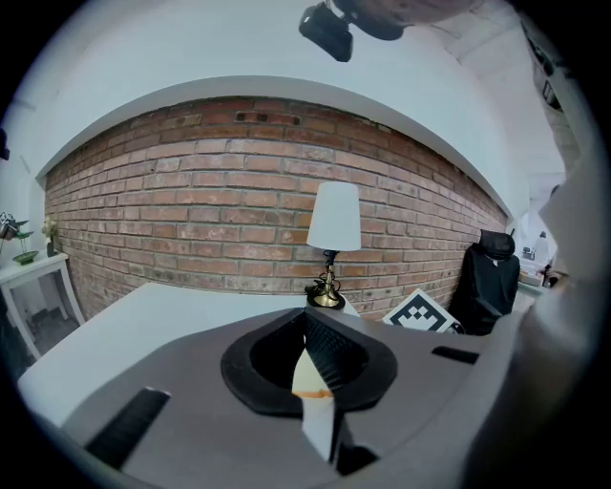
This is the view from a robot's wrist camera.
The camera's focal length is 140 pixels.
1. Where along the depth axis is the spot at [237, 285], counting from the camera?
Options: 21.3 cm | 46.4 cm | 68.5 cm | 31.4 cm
46.4 cm
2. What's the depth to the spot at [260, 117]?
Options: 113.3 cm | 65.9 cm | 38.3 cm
38.3 cm
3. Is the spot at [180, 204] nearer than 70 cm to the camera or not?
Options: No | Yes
Yes
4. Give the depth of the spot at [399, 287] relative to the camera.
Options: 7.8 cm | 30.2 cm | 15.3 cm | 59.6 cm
59.6 cm
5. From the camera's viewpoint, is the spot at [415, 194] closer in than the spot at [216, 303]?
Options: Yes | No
No
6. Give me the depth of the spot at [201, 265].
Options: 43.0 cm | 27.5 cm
43.0 cm
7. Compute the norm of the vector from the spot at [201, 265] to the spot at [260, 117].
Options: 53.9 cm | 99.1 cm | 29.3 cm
53.9 cm
